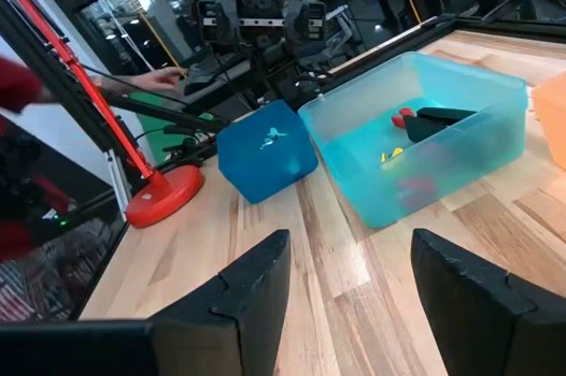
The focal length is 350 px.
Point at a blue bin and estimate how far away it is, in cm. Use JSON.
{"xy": [267, 157], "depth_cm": 45.3}
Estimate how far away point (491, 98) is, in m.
0.355
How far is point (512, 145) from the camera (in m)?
0.320
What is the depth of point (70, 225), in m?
0.790
